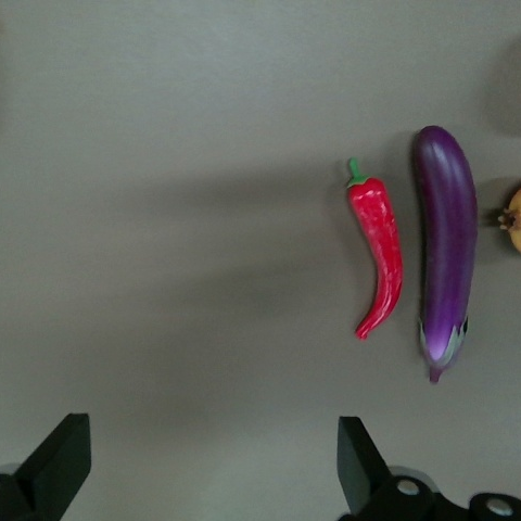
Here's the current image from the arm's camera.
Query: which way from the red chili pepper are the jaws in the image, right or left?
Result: Left
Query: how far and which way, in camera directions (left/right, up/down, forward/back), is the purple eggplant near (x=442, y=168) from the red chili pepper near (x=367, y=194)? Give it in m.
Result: 0.053 meters to the right, 0.017 meters up, 0.022 meters back
